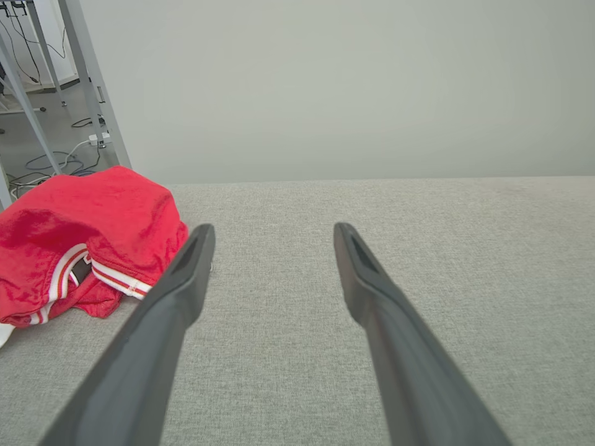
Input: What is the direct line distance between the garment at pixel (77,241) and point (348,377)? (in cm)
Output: About 25.7 cm.
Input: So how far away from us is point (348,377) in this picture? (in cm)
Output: About 22.3 cm.
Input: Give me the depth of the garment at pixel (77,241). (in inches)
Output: About 10.0 in.
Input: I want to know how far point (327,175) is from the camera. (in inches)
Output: About 27.6 in.
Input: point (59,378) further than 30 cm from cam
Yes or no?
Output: No.
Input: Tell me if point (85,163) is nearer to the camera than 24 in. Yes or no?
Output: No.
